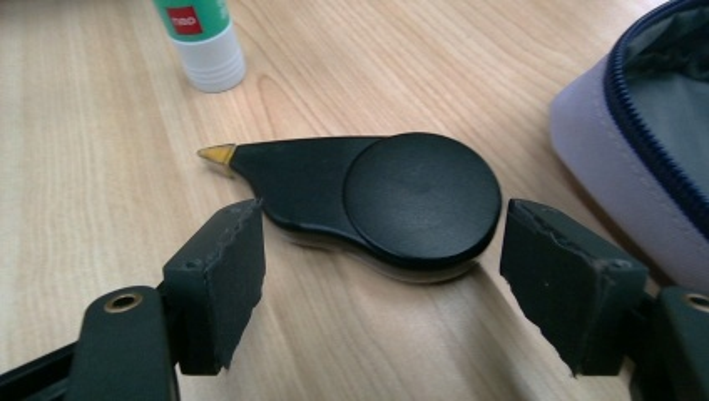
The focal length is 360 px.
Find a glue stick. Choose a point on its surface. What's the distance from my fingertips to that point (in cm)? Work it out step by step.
Where the fingertips would meet: at (382, 221), depth ≈ 11.2 cm
Glue stick: at (198, 22), depth ≈ 13.4 cm
Ahead = object depth − fingertip depth = 13.4 − 11.2 = 2.2 cm
Right of the fingertips ≈ -6.6 cm
Down from the fingertips ≈ -7.2 cm
Straight-line distance = √(ahead² + right² + down²) = √(2.2² + (-6.6)² + (-7.2)²) = 10.0 cm
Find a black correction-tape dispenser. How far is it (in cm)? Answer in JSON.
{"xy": [392, 196], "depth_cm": 10.8}
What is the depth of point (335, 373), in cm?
9.9
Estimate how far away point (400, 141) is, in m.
0.120
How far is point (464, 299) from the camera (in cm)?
10.9
